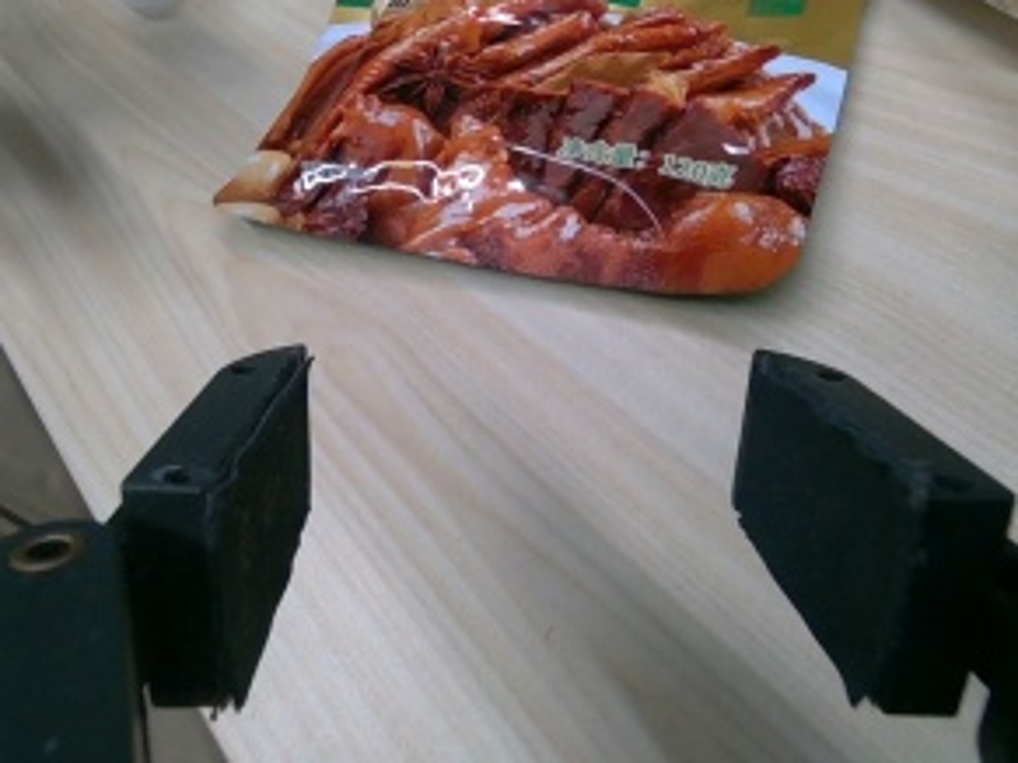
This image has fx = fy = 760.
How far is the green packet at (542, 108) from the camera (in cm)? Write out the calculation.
True size: about 15.6 cm
Endpoints: (288, 108), (837, 108)
Apparent size = 837 - 288 = 549 px
Depth = focal length * true size / apparent size = 760 * 15.6 / 549 = 21.6 cm
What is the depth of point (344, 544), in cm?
16.6
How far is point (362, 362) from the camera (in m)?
0.190
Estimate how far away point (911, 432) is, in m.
0.076
